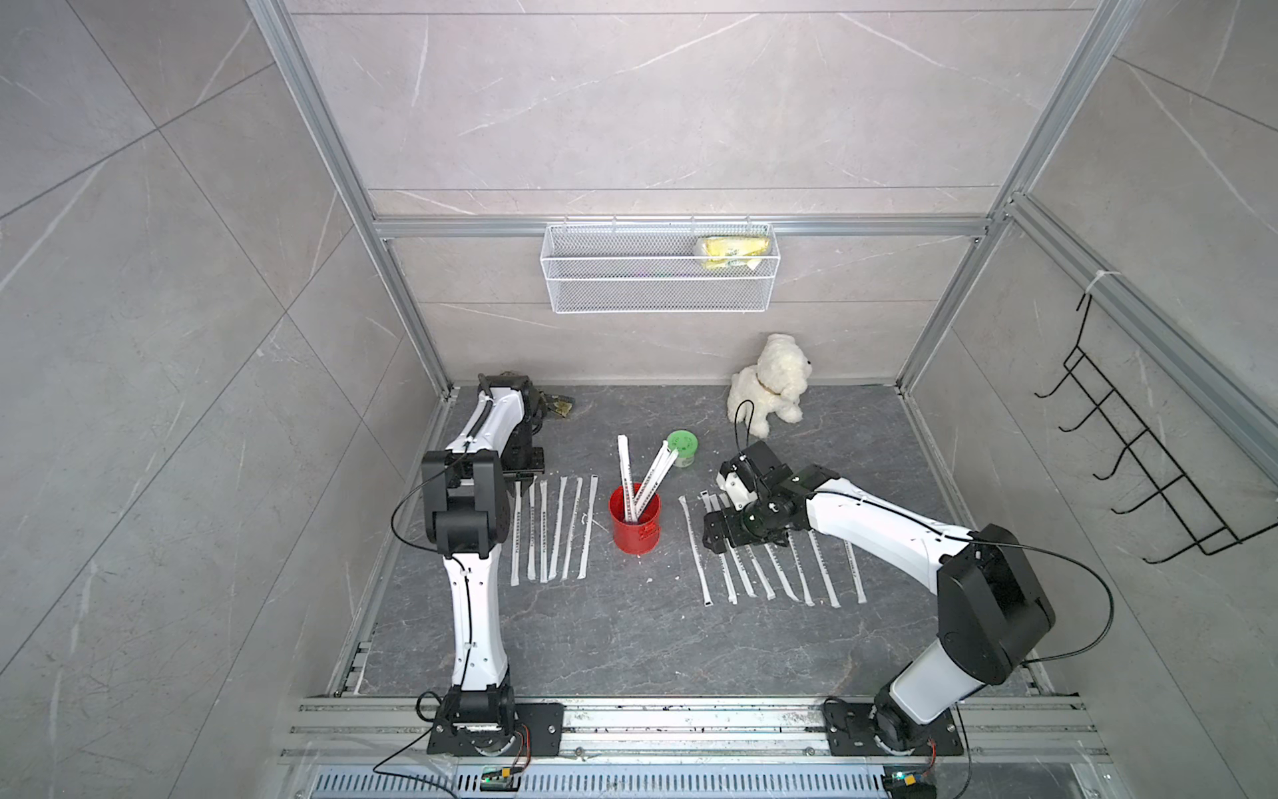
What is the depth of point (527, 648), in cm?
83.4
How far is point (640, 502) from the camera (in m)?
0.909
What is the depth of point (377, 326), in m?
0.991
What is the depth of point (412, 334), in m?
1.114
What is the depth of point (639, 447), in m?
1.114
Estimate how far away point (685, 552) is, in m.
0.944
